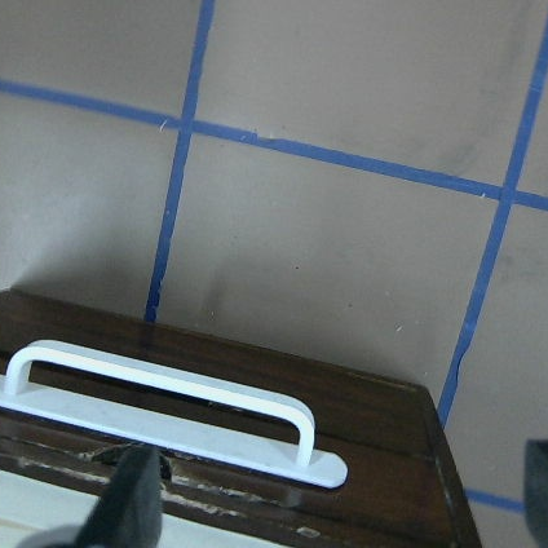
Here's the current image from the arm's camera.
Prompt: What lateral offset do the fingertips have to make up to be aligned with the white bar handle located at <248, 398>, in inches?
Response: 1.4 in to the left

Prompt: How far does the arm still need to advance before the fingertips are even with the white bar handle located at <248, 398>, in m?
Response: approx. 0.150 m

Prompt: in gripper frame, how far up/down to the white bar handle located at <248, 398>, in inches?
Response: 1.7 in down

